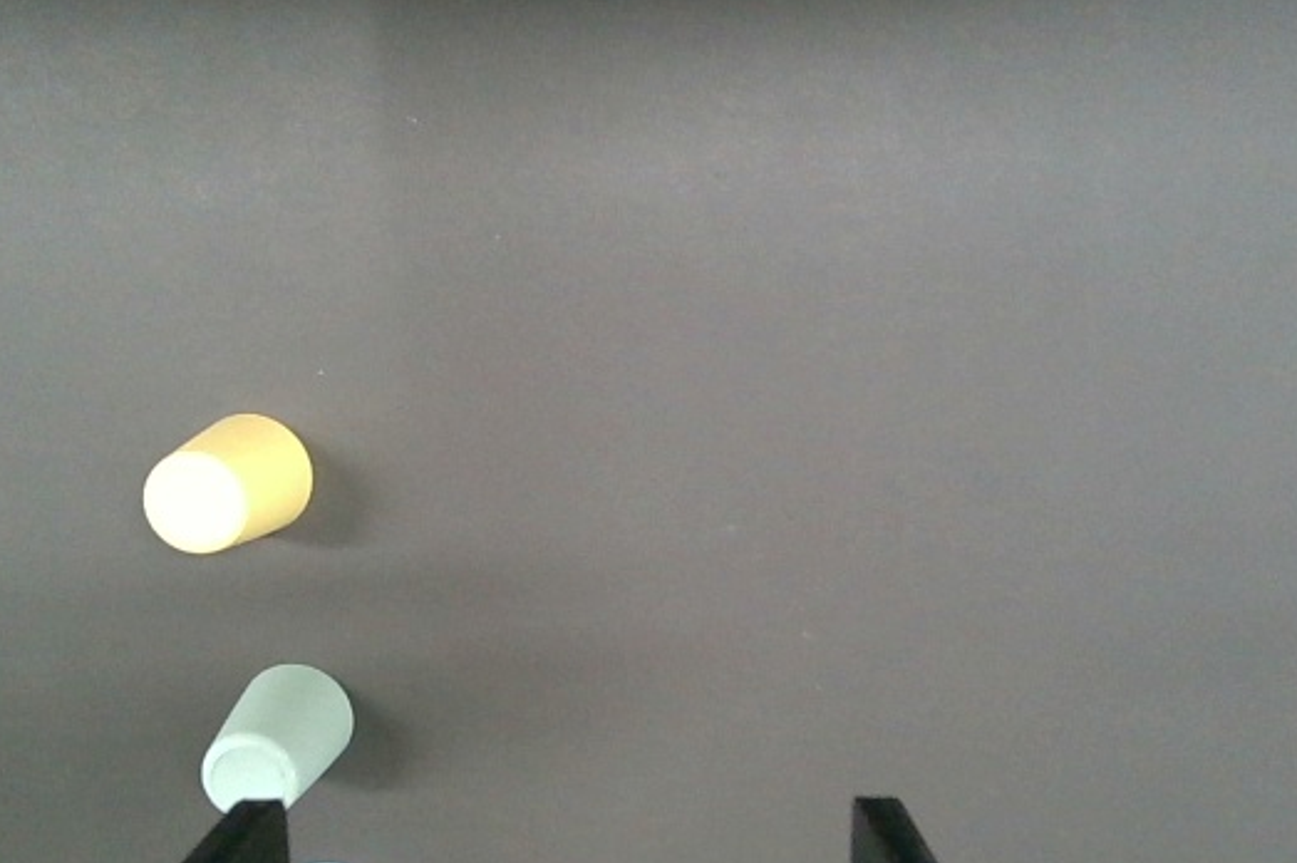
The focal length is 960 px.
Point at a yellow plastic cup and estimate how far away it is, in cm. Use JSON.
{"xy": [236, 484], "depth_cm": 51.8}
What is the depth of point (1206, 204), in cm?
56.0
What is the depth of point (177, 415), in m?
0.592
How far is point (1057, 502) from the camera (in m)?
0.600
